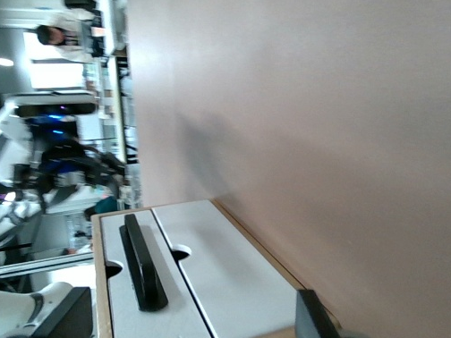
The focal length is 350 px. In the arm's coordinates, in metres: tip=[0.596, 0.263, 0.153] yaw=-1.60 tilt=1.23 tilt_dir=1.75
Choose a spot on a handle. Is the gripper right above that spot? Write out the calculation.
Handle: at (150, 295)
Spot straight below the gripper: (430, 236)
Offset right in the image ≈ -0.157 m
Offset up in the image ≈ -0.113 m
Image right, in the arm's axes = (cos(yaw), sin(yaw)) = (cos(-1.60), sin(-1.60)) = (-0.029, -1.000)
Image up, in the arm's axes = (-sin(yaw), cos(yaw)) = (1.000, -0.029)
Move = offset right × image right + offset up × image up = -0.157 × (-0.029, -1.000) + (-0.113) × (1.000, -0.029) = (-0.108, 0.160) m
New position = tip + move = (0.596, 0.263) + (-0.108, 0.160) = (0.488, 0.423) m
Distance to move = √((-0.108)² + 0.160²) = 0.193 m
Lined up (within 0.02 m)? 0.193 ≥ 0.02, so no
